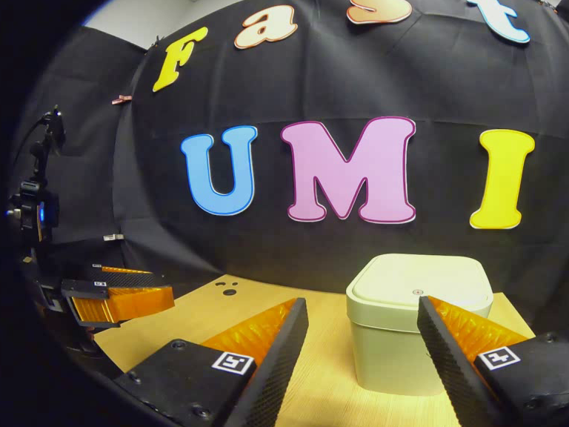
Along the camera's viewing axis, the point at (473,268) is 27.3 cm out.
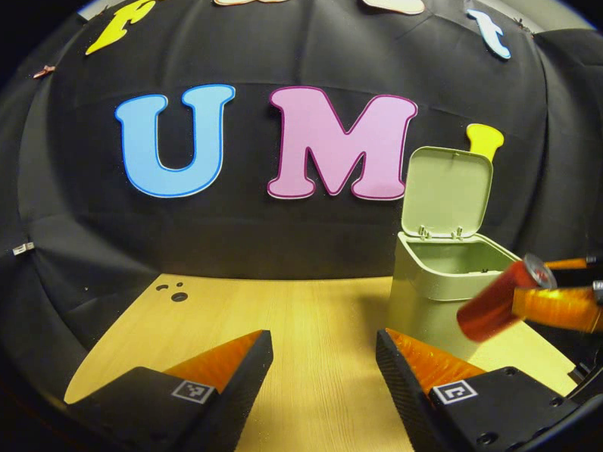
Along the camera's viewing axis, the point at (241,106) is 47.9 cm out.
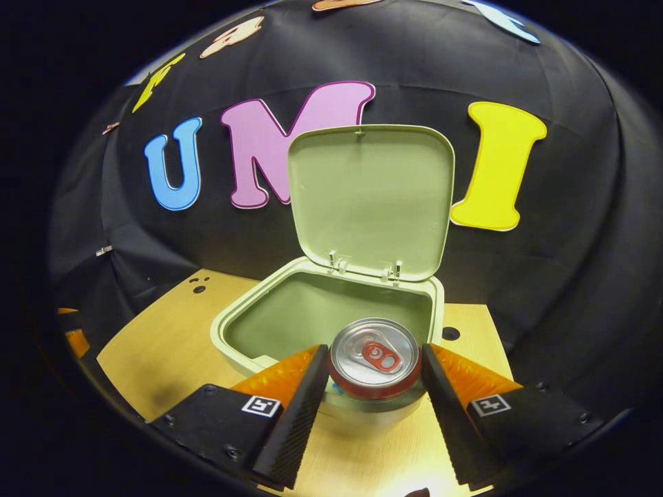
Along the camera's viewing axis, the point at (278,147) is 40.5 cm out.
